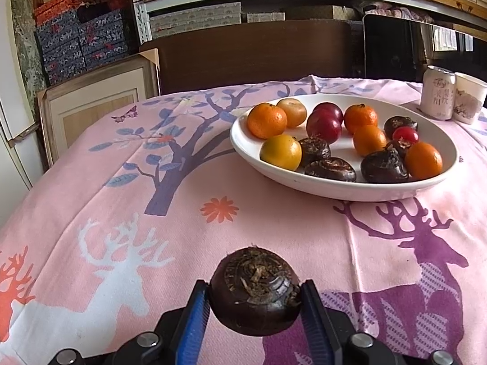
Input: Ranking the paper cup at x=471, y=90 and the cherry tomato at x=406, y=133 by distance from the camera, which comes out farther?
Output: Comparing how far the paper cup at x=471, y=90 and the cherry tomato at x=406, y=133 are from the camera, the farther is the paper cup.
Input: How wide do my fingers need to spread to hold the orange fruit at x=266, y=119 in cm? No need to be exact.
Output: To fit around the orange fruit at x=266, y=119, the fingers should spread 5 cm.
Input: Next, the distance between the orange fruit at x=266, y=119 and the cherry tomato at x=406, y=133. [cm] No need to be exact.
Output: From the orange fruit at x=266, y=119 to the cherry tomato at x=406, y=133 it is 16 cm.
